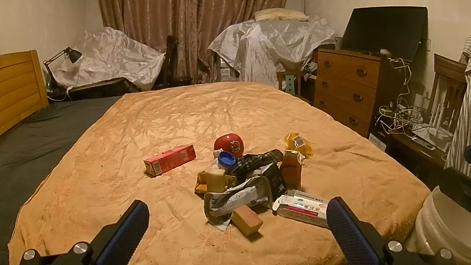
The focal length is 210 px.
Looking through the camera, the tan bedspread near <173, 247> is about 0.31 m away.
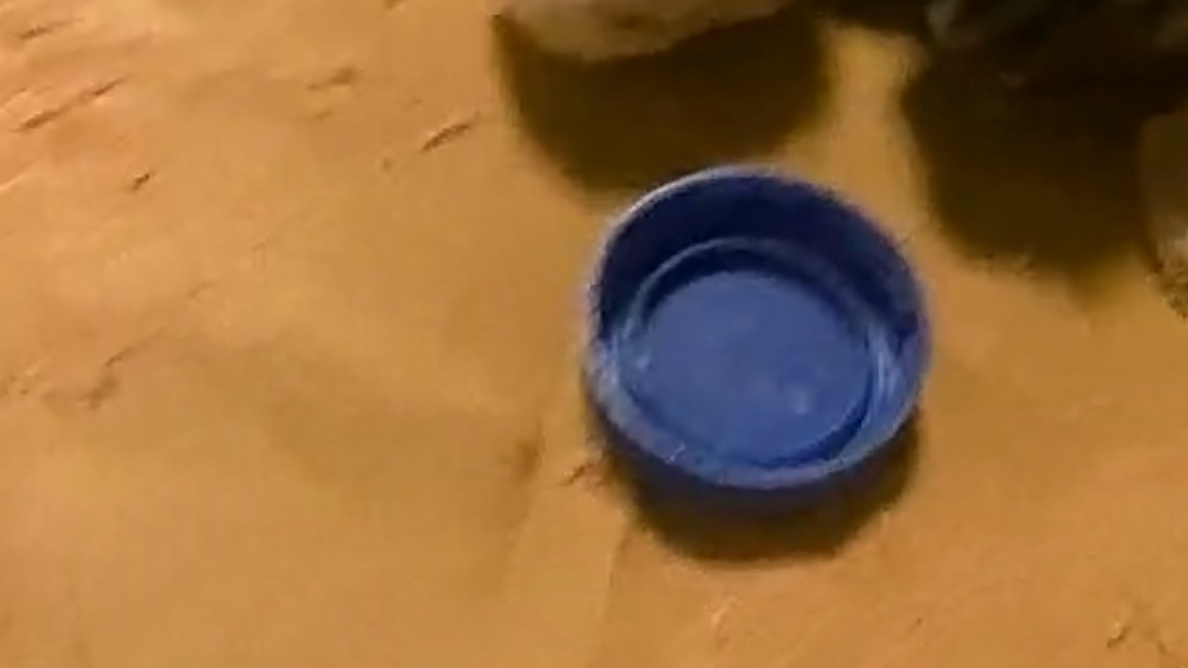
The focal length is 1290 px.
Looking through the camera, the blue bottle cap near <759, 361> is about 0.14 m away.
